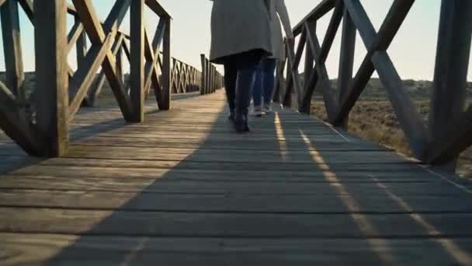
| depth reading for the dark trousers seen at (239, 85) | 3.59 metres |
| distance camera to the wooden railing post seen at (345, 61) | 3.83 metres |
